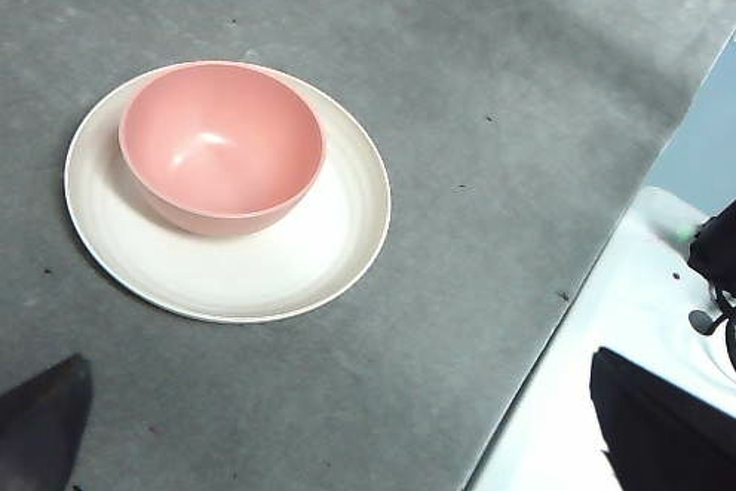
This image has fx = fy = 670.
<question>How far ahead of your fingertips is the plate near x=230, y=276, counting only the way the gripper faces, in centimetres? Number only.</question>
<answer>26.0</answer>
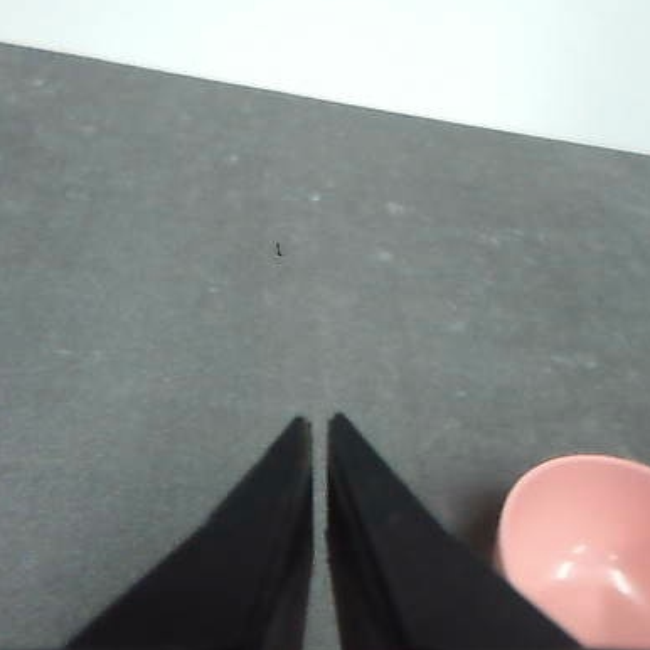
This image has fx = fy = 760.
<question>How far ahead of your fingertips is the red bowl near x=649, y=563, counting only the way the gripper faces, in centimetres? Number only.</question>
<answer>16.6</answer>
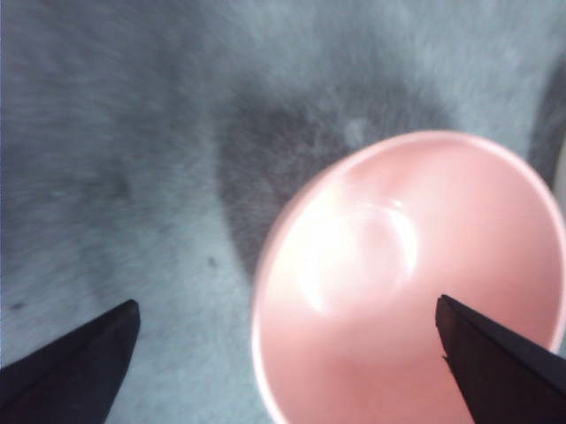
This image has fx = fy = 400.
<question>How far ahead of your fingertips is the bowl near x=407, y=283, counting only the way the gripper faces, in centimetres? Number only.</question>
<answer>6.2</answer>
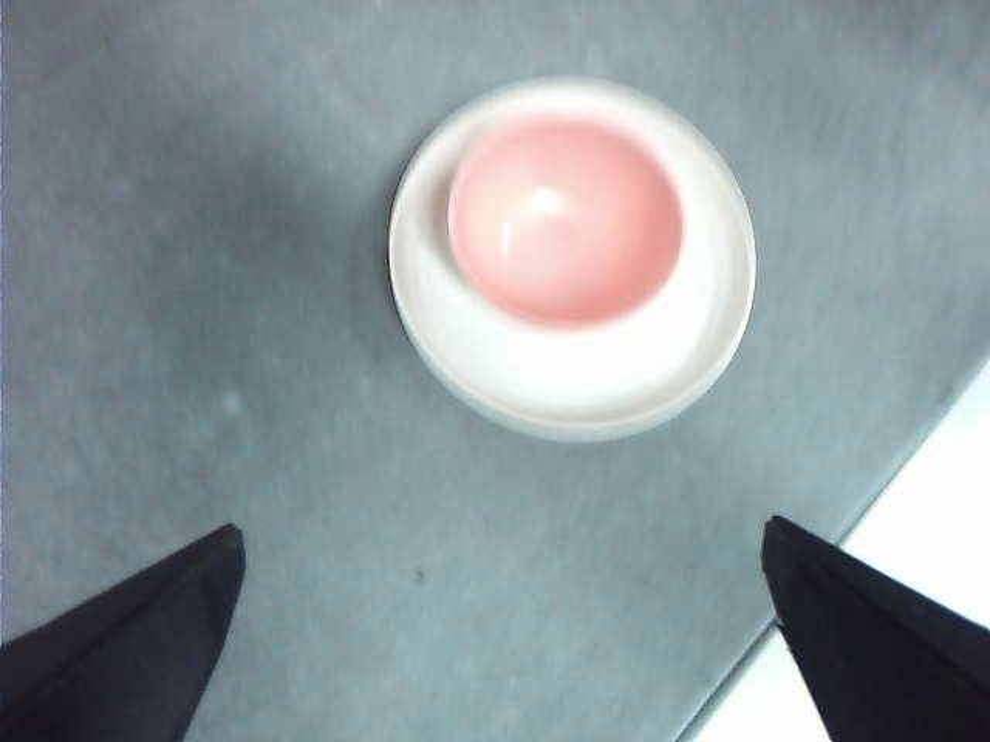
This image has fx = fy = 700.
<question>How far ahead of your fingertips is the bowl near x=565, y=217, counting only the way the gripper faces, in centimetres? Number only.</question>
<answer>30.6</answer>
